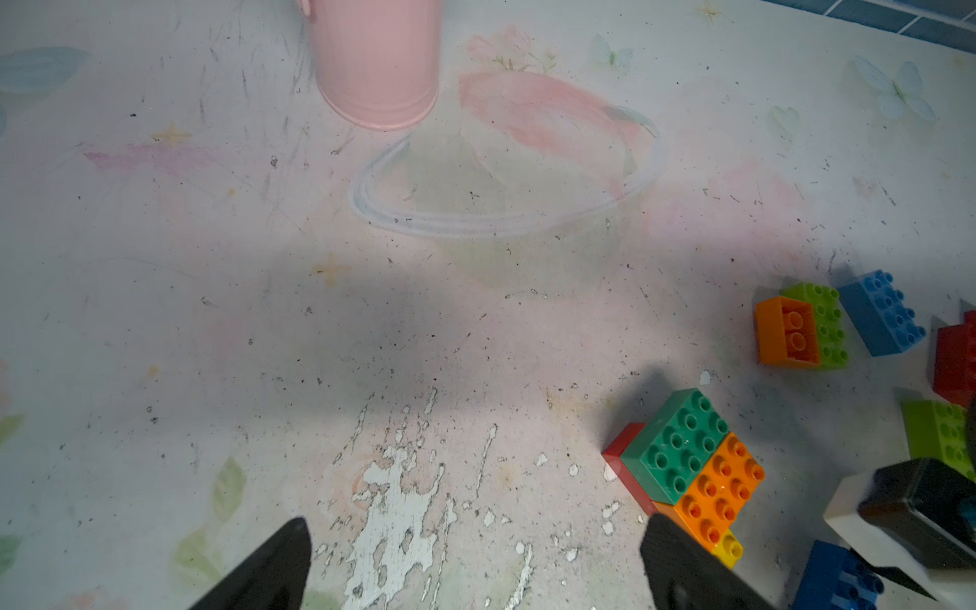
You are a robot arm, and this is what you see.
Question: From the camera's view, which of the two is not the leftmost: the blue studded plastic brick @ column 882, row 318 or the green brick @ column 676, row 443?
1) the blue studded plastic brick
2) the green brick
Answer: 1

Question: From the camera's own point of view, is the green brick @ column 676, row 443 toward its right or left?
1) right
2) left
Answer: 1

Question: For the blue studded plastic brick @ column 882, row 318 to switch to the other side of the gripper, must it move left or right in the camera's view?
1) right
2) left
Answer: 2

